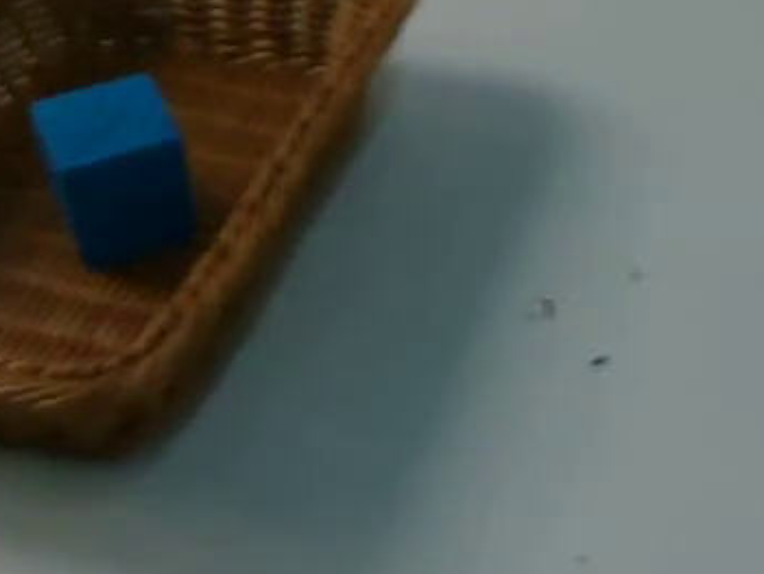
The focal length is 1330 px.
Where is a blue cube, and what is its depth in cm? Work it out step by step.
Position in the image: (108, 136)
Edge pixels: (93, 86), (146, 255)
Span in the image = √((146 − 93)² + (255 − 86)²) = 177 px
Physical span ≈ 6.9 cm
Depth = focal length × physical span / span in the image = 1330 × 6.9 / 177 = 51.8 cm
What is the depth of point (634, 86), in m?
0.626
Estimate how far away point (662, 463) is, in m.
0.477
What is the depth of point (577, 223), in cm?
56.4
